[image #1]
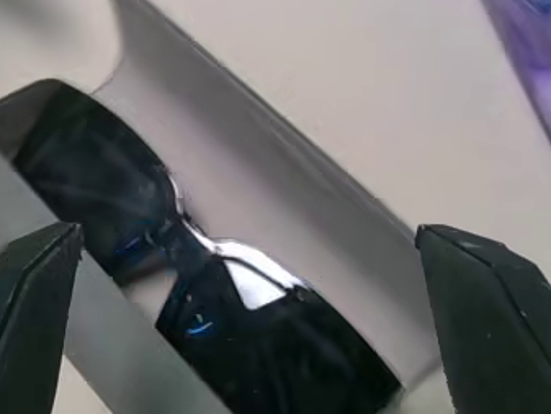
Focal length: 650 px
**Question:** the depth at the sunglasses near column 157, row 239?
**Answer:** 18.1 cm

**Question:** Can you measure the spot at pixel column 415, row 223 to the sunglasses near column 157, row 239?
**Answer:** 9.5 cm

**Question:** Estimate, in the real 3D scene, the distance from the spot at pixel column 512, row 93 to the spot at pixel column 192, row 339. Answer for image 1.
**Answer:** 17.2 cm

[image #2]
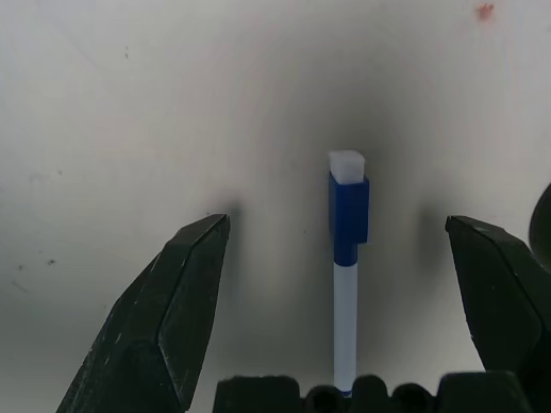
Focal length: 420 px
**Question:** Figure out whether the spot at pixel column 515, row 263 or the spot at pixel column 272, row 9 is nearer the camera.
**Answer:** the spot at pixel column 515, row 263

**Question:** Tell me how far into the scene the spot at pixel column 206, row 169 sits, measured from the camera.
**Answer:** 13.6 cm

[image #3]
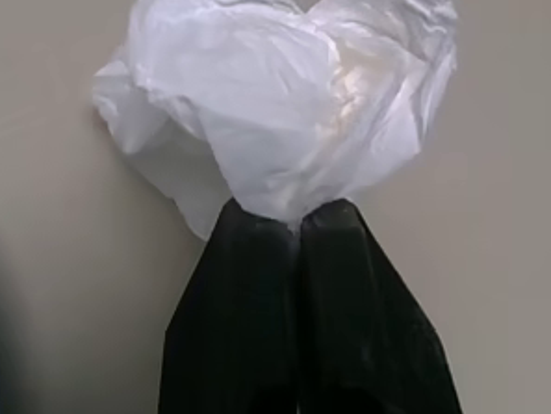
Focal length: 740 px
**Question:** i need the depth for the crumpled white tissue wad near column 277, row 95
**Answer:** 10.8 cm

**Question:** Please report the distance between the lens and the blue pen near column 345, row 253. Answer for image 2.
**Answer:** 14.4 cm

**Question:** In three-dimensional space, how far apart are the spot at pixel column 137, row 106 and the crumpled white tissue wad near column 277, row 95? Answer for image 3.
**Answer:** 2.7 cm

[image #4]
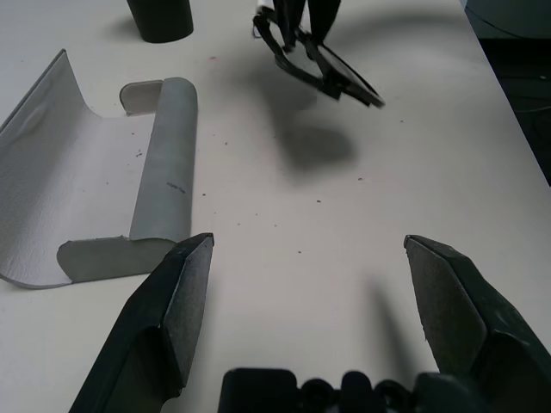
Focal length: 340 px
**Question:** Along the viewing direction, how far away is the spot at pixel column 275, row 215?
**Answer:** 18.0 cm

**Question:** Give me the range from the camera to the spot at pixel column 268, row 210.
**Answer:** 18.3 cm

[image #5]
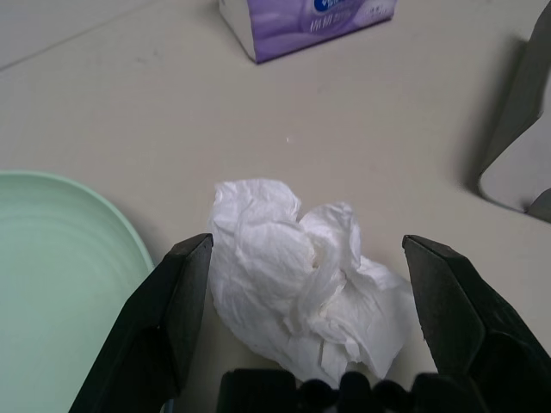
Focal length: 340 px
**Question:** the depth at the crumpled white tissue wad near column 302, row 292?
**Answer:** 11.5 cm

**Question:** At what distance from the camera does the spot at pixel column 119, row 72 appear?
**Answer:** 26.3 cm

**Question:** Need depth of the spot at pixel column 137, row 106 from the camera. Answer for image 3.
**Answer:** 12.1 cm

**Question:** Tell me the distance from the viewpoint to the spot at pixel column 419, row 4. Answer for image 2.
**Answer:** 12.0 cm

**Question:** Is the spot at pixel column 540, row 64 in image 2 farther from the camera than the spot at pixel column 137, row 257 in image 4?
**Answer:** no

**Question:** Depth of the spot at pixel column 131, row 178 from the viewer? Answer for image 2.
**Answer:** 13.4 cm

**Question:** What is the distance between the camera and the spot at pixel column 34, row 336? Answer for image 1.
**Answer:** 9.6 cm

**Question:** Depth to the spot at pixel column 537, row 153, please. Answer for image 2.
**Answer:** 14.7 cm

